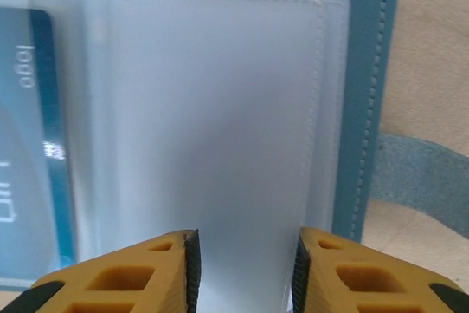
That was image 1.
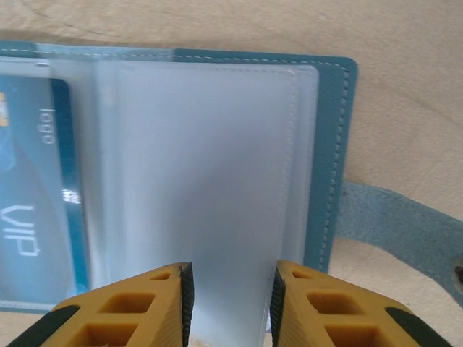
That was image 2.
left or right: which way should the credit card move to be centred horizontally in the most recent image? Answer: right
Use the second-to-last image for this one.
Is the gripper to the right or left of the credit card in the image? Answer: right
